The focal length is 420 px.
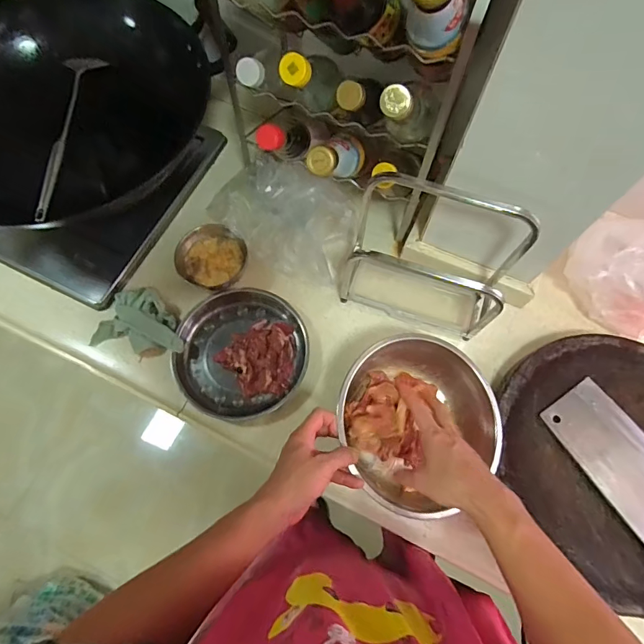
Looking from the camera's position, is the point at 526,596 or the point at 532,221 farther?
the point at 532,221

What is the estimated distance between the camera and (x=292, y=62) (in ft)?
1.523

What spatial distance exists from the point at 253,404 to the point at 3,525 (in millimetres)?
1367

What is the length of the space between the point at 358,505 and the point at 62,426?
1351mm

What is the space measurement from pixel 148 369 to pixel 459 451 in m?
0.481

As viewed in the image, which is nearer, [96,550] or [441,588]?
[441,588]

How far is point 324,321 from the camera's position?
70.0 cm

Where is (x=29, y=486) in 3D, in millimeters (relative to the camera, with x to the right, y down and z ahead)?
(-1043, 585, 1497)

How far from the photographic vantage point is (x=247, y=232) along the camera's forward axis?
27.49 inches

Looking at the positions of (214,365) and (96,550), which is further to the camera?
(96,550)

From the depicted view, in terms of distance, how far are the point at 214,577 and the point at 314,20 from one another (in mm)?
593

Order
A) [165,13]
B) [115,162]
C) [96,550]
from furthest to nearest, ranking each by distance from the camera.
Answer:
[96,550]
[115,162]
[165,13]

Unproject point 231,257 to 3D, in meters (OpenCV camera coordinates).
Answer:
(-0.152, -0.108, 0.708)

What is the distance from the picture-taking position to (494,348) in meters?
0.695

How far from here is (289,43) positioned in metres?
0.663

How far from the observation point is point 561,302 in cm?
70.3

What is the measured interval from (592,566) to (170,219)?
830mm

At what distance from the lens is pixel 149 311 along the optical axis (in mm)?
683

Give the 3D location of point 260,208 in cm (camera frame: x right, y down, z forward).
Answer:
(-10.2, -18.9, 69.5)

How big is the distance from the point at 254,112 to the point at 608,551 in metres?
0.913

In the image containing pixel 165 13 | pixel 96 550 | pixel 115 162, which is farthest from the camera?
pixel 96 550

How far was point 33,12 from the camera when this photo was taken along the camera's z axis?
670 millimetres

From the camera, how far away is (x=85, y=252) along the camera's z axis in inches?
28.67
